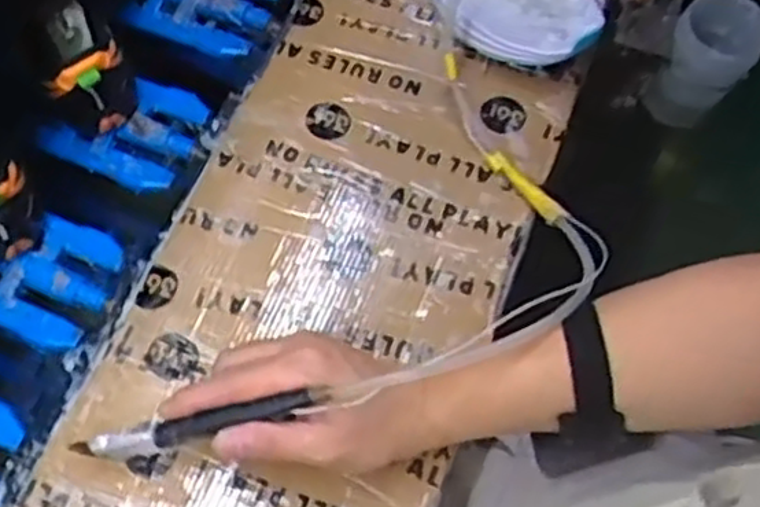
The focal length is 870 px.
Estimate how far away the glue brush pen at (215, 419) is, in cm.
50.5
